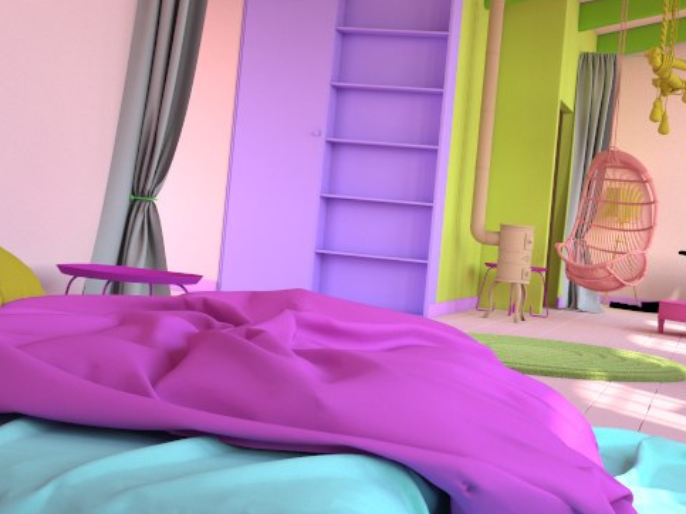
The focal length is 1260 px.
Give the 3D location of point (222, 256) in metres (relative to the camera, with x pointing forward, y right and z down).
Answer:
(10.80, -1.03, -0.01)

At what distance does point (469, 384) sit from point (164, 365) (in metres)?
0.81

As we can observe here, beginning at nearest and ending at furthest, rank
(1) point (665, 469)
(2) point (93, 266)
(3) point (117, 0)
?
(1) point (665, 469) → (2) point (93, 266) → (3) point (117, 0)

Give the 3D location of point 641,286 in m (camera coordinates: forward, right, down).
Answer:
(15.11, 3.59, 0.35)

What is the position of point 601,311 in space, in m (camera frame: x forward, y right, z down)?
(13.19, 2.71, 0.57)

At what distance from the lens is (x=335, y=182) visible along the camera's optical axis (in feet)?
35.3

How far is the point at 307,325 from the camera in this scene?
11.2 feet

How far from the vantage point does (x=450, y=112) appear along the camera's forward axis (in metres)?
10.5

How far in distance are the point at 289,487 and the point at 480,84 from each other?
9422mm

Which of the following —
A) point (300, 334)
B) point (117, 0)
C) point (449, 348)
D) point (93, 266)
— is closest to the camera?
point (300, 334)

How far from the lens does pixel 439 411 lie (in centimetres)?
282

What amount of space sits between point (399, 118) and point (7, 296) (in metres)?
6.88

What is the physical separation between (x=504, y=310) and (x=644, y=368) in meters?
5.09

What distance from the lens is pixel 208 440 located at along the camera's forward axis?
8.93 feet

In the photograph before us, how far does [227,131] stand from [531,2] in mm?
3482

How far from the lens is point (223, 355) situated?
2.88 m

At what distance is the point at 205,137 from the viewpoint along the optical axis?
10.8 meters

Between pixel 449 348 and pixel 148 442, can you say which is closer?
pixel 148 442

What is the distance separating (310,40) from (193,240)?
1989 millimetres

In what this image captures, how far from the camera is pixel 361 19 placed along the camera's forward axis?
10682 mm

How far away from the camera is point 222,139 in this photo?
10.8 metres

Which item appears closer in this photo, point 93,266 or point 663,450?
point 663,450

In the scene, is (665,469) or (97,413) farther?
(665,469)
